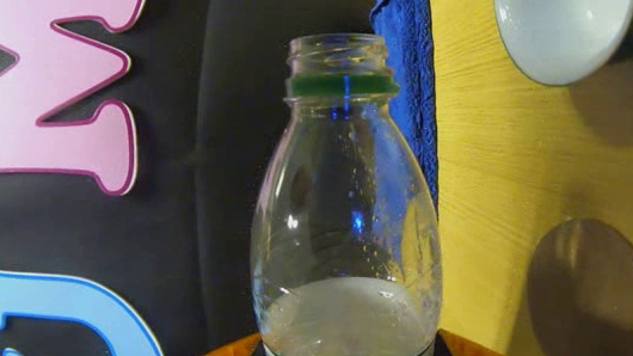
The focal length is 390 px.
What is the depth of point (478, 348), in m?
0.116
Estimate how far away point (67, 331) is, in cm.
36.5
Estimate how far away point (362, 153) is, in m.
0.098
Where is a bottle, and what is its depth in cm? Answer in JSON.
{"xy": [343, 235], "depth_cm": 9.6}
